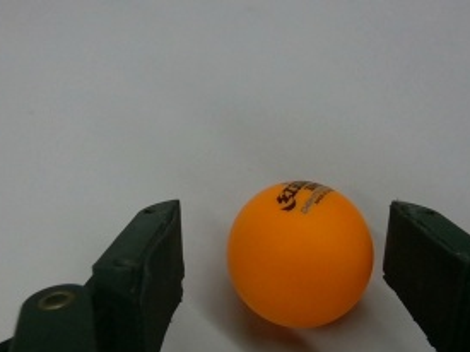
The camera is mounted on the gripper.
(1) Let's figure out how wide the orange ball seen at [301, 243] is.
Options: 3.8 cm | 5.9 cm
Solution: 3.8 cm
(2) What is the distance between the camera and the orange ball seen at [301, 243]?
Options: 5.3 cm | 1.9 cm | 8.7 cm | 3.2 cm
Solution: 8.7 cm
